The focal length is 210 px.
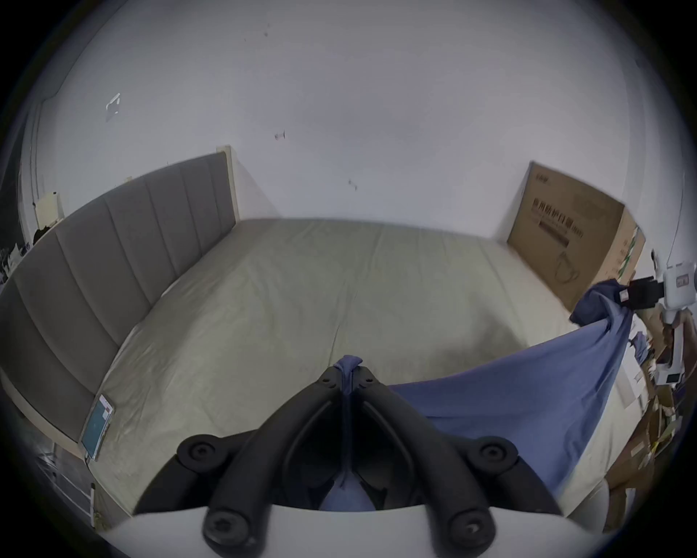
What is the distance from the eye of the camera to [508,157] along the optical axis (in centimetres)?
69.6

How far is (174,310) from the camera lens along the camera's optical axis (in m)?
0.421

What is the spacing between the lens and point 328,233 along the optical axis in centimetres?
80.2

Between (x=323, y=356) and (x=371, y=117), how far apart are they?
87.2cm

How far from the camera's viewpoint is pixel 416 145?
73.0cm

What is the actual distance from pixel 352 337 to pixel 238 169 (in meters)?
0.917

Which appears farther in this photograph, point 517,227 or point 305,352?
point 517,227

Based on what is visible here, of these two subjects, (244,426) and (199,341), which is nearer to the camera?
(244,426)

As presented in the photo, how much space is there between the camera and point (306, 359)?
14.40 inches

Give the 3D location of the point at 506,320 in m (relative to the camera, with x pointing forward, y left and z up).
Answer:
(0.465, -0.445, -0.114)

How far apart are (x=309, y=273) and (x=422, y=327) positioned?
33.8 centimetres

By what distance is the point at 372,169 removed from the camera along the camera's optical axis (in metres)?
0.812

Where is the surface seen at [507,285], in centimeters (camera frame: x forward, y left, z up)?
(60.0, -56.8, -1.9)

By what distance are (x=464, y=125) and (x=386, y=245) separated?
2.208 ft

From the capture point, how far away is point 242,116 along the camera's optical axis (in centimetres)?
64.3

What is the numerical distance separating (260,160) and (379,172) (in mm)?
540

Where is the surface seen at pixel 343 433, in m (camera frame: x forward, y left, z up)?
(0.077, 0.003, -0.070)

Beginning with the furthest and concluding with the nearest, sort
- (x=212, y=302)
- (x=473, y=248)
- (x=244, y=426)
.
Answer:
(x=473, y=248)
(x=212, y=302)
(x=244, y=426)

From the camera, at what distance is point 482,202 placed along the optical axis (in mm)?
855

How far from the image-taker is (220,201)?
73.5 centimetres

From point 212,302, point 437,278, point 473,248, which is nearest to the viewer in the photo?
point 212,302

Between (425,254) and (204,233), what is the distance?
0.843m
